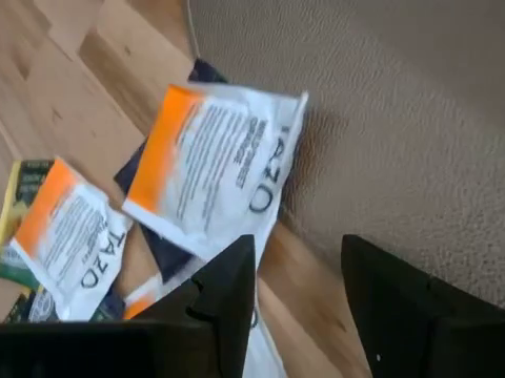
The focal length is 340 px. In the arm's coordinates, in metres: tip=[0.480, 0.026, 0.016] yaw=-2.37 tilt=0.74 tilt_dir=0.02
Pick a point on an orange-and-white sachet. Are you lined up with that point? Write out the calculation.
Orange-and-white sachet: at (215, 163)
Spot straight below the gripper: (324, 246)
Gap right in the picture ≈ -0.036 m
Gap up in the picture ≈ 0.032 m
Picture right, in the arm's axes = (cos(yaw), sin(yaw)) = (cos(-2.37), sin(-2.37)) = (-0.717, -0.697)
Picture up, in the arm's axes = (-sin(yaw), cos(yaw)) = (0.697, -0.717)
Move = gap right * picture right + gap up * picture up = -0.036 * (-0.717, -0.697) + 0.032 * (0.697, -0.717) = (0.048, 0.002) m
New position = tip + move = (0.480, 0.026) + (0.048, 0.002) = (0.528, 0.028) m
Distance to move = sqrt(0.048^2 + 0.002^2) = 0.048 m
Lined up (within 0.02 m)? 0.048 >= 0.02, so no
